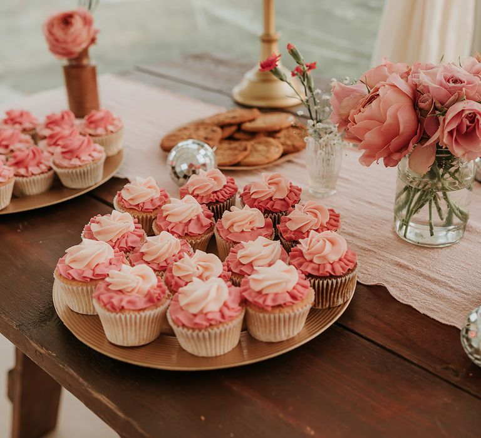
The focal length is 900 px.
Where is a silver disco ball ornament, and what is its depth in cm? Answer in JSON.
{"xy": [190, 159], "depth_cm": 114.3}
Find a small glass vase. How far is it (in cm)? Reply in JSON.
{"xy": [434, 201], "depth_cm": 98.1}
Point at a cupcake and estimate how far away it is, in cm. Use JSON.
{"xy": [131, 305], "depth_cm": 83.6}
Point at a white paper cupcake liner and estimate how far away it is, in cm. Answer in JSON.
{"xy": [131, 325], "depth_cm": 83.6}
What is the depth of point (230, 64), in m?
1.69
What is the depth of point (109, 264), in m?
0.89
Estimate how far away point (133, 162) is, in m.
1.26
